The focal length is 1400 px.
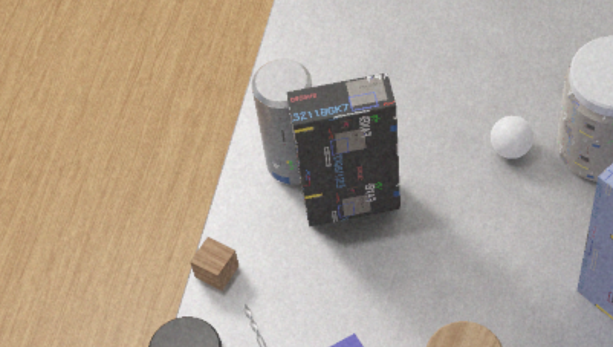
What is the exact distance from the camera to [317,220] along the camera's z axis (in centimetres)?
129.5

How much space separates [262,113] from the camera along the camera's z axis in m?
1.239

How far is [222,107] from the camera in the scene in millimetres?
2268

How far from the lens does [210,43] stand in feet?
7.679

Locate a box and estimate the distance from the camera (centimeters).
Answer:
(346, 149), 120.4 centimeters

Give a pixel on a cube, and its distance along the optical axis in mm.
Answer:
[214, 263], 1255 mm

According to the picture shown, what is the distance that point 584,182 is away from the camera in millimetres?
1305

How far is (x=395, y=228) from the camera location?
1294 mm

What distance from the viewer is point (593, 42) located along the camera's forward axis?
48.89 inches

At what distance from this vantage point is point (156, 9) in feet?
7.836
